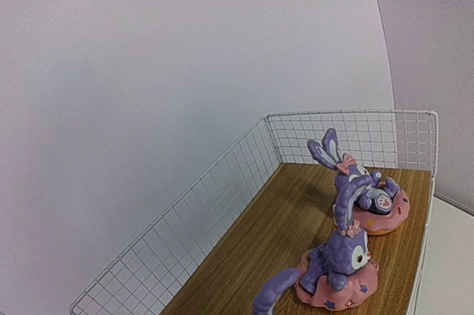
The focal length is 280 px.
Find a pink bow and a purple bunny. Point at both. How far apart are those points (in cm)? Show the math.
Pink bow: pixel (348, 160), depth ≈ 23.1 cm
Purple bunny: pixel (375, 199), depth ≈ 21.5 cm
Gap across the image ≈ 3.7 cm
Depth gap = 23.1 − 21.5 = 1.6 cm
Total distance = √(gap across the image² + depth gap²) = √(3.7² + 1.6²) = 4.0 cm
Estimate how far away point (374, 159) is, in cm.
82.6
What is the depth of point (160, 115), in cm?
46.4
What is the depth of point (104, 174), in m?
0.450
